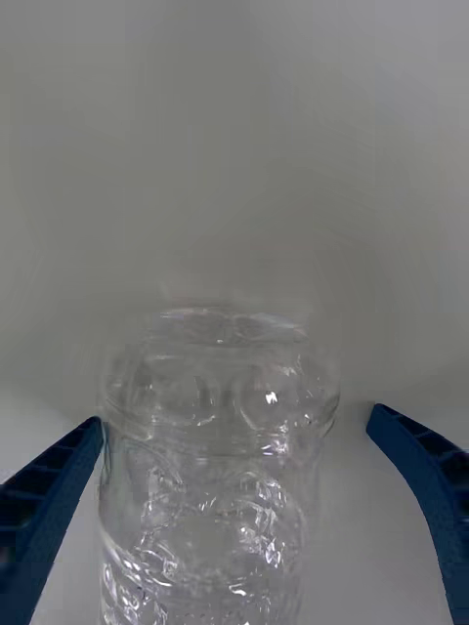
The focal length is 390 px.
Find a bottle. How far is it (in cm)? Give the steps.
Position in the image: (212, 450)
Endpoints: (104, 464), (314, 470)
Size in pixels = sqrt((314 - 104)^2 + (470 - 464)^2) = 210 px
Actual size ≈ 7.9 cm
Depth = focal length * actual size / size in pixels = 390 * 7.9 / 210 = 14.7 cm
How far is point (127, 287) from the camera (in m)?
0.134
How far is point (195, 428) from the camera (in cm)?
13.7
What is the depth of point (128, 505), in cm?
14.6
